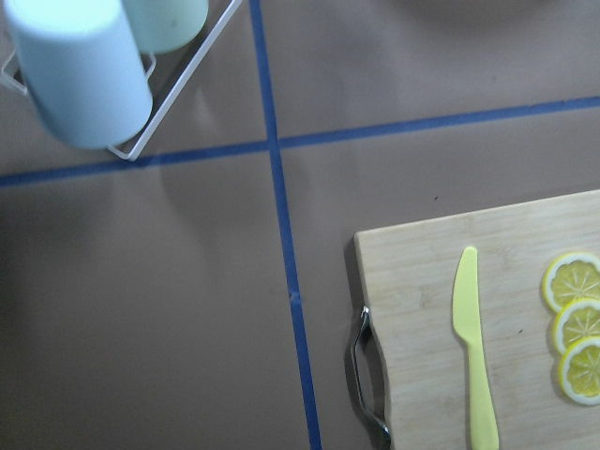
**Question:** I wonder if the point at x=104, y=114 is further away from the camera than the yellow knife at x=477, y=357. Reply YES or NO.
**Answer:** NO

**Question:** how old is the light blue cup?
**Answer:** can't tell its age just from the photo.

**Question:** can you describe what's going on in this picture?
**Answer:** it's a view of a grey-brown surface crossed by blue lines. a wooden board on the right has a pale yellow knife and some lemon slices on it. up in the top left, a light blue cup and a pale green one sit on a white wire rack.

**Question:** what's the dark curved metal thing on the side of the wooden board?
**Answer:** a handle

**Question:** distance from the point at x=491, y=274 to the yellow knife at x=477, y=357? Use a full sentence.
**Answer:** Measured point to point, the point at x=491, y=274 and the yellow knife at x=477, y=357 are 7.0 cm apart.

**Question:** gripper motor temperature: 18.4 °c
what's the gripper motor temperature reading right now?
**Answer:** 18.4 °c

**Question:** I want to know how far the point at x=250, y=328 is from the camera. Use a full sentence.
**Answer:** The point at x=250, y=328 is at a depth of 37.0 cm.

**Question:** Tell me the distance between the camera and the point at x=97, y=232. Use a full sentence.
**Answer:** In camera coordinates, the point at x=97, y=232 has a depth of 36.7 cm.

